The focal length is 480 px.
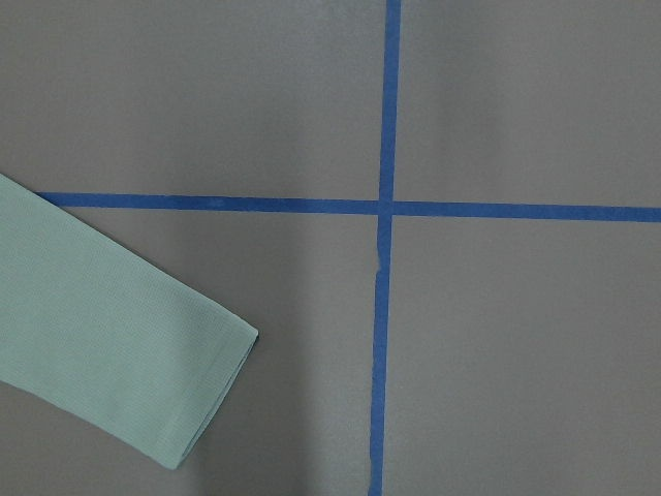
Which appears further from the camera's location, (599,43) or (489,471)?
(489,471)

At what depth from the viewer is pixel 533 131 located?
0.328 meters

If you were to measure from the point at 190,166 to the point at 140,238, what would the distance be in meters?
0.063

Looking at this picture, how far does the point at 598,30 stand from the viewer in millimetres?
321

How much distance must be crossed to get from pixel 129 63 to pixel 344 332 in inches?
9.65

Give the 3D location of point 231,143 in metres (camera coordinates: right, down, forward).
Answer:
(-0.071, -0.073, 0.339)

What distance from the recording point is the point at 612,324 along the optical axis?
333mm

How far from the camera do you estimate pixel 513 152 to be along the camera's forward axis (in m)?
0.329

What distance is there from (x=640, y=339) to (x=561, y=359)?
0.184 ft

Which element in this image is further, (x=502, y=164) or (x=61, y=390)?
(x=61, y=390)

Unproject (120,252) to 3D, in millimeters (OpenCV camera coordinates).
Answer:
(-153, 4, 345)

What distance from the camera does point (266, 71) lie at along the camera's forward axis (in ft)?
1.098

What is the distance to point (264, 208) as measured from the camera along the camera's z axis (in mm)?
340

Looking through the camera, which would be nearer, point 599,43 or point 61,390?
point 599,43

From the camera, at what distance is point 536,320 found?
1.100 feet

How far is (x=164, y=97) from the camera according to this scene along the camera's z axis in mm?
339

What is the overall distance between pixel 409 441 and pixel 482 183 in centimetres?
19.2

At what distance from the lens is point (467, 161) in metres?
0.331

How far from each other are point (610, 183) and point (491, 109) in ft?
0.317

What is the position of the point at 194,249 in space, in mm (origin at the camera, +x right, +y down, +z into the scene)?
(-99, 2, 345)

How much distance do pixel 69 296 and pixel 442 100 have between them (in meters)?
0.303
